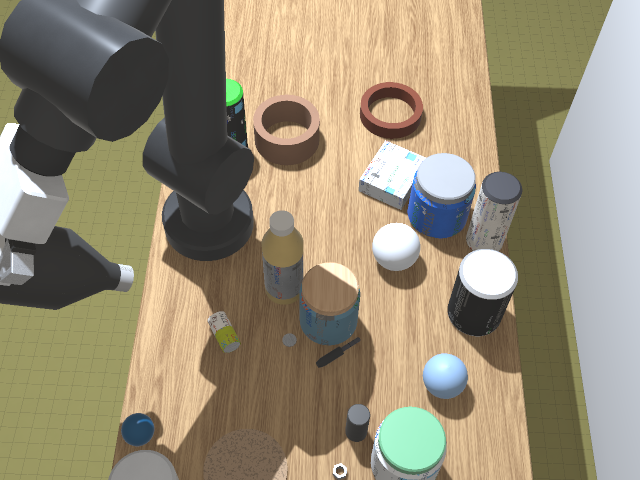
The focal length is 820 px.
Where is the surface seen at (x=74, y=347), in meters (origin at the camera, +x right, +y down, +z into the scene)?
(-0.578, 0.253, 1.941)

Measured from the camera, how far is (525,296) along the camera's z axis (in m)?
2.037

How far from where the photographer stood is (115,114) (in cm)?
70.9

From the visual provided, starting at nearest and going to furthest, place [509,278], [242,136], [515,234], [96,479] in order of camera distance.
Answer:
[509,278] → [242,136] → [96,479] → [515,234]

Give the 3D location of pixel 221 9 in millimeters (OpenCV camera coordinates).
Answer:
(-105, -245, 875)

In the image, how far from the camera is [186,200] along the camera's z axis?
109.3 cm

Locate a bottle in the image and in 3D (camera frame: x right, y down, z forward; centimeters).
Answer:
[282, 259], at (-4.7, 2.4, 103.2)

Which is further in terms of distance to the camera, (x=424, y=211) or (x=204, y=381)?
(x=424, y=211)

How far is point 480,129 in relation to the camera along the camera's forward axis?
130.7 cm

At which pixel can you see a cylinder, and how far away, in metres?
(357, 422), 0.978 metres

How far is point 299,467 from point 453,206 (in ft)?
1.320

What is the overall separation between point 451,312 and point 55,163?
1.866ft

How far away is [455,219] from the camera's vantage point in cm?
115.1

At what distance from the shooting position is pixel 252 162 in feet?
3.558

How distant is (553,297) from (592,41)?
36.94 inches

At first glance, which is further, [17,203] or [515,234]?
[515,234]

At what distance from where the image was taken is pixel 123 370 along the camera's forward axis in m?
1.911

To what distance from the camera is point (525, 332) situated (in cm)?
198.2

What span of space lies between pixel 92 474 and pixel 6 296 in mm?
1075
